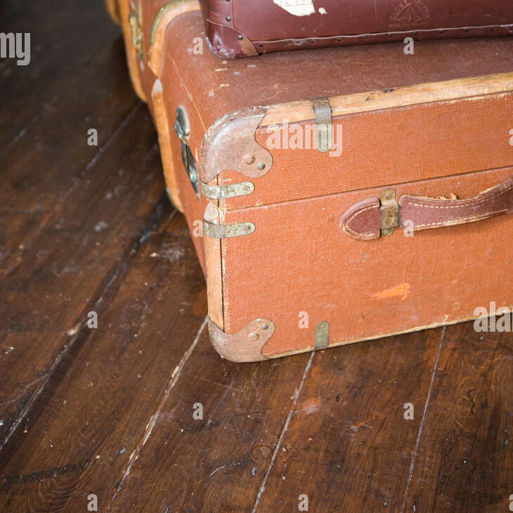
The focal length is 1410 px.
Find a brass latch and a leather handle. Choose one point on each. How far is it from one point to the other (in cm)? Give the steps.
Brass latch: at (185, 147), depth ≈ 140.1 cm
Leather handle: at (453, 207), depth ≈ 133.7 cm
Offset in the image plane ≈ 26.6 cm
Depth offset = 140.1 - 133.7 = 6.4 cm
Straight-line distance = sqrt(offset in the image plane^2 + depth offset^2) = sqrt(26.6^2 + 6.4^2) = 27.4 cm
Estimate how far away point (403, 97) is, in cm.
129.9
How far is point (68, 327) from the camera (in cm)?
144.3
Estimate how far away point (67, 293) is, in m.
1.489
